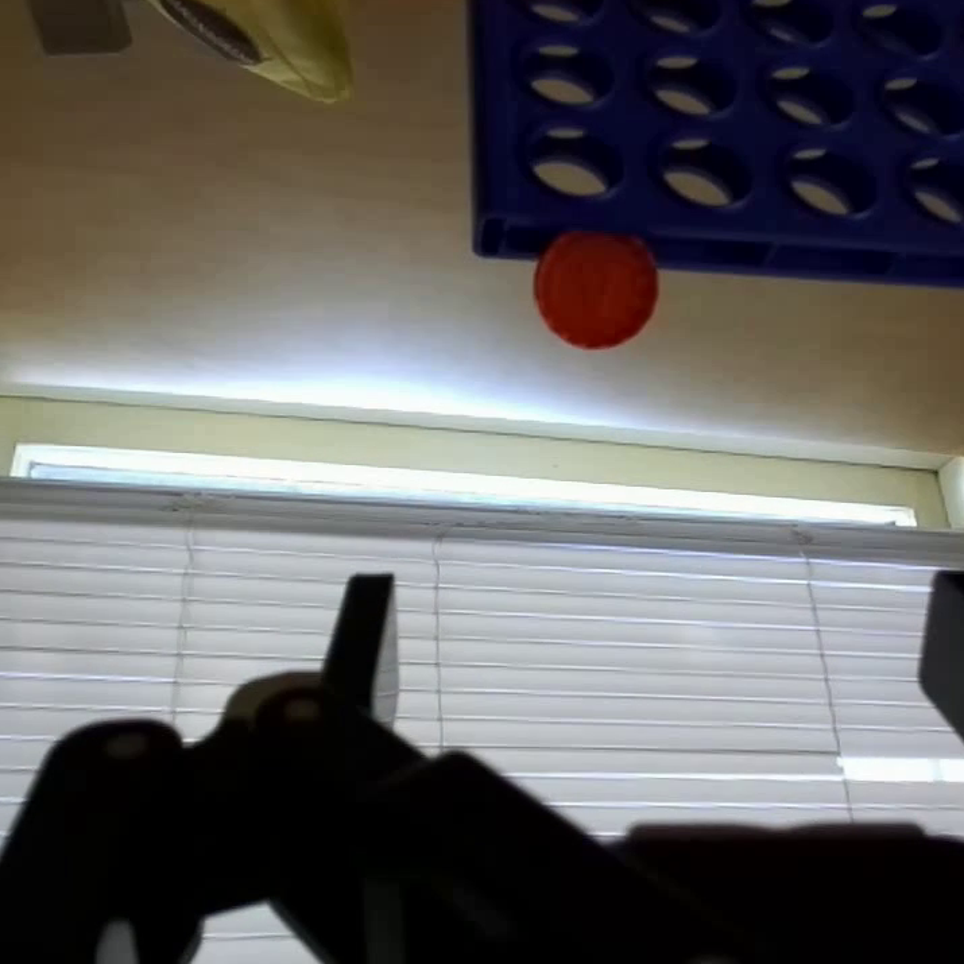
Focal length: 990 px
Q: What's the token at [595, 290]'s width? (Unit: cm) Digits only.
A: 3.1
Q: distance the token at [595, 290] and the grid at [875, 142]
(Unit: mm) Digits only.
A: 97
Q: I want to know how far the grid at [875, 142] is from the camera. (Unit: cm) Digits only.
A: 27.2
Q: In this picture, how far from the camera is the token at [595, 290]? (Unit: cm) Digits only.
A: 24.3
